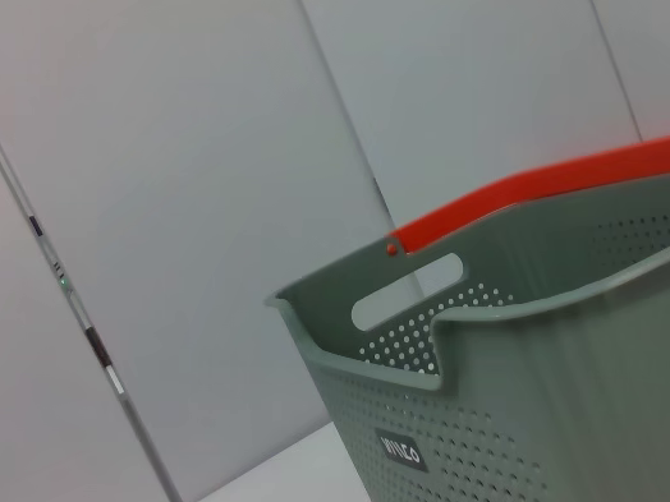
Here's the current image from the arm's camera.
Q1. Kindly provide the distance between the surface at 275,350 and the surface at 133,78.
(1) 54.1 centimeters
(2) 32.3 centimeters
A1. 2

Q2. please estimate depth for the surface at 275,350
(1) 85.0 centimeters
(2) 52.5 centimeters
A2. 1

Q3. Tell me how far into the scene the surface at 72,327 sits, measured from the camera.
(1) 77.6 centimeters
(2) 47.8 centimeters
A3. 1

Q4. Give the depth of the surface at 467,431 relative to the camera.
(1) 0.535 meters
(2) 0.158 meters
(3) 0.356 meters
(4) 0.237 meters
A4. 3

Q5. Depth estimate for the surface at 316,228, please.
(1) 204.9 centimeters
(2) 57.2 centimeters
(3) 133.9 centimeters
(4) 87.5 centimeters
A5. 4

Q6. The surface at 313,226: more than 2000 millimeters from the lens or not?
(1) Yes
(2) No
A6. 2

